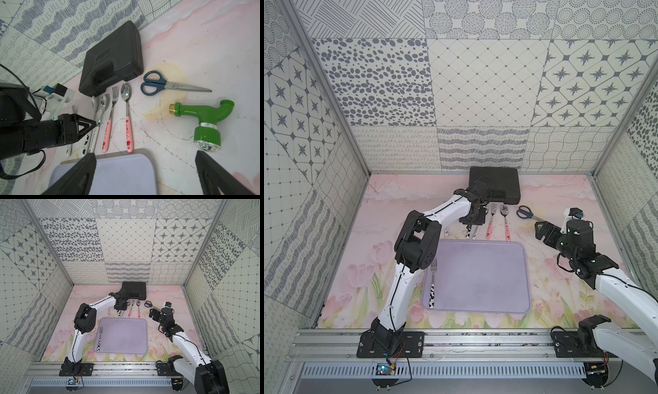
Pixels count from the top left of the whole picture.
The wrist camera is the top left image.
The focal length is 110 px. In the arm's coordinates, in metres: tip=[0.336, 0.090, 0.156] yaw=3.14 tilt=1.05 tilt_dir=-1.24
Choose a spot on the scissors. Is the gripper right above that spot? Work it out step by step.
Scissors: pixel (158, 84)
Where the gripper would land: (182, 159)
Error right in the image ≈ -0.031 m
Error up in the image ≈ 0.157 m
Image right, in the arm's axes = (cos(yaw), sin(yaw)) = (cos(3.14), sin(3.14)) = (-1.000, 0.002)
Image up, in the arm's axes = (-sin(yaw), cos(yaw)) = (-0.002, -1.000)
Move = error right × image right + error up × image up = -0.031 × (-1.000, 0.002) + 0.157 × (-0.002, -1.000) = (0.031, -0.157) m
New position = tip + move = (0.336, 0.090) + (0.031, -0.157) = (0.367, -0.067) m
Length of the move = √(0.031² + (-0.157)²) = 0.160 m
Lined up (within 0.02 m)? 0.160 ≥ 0.02, so no
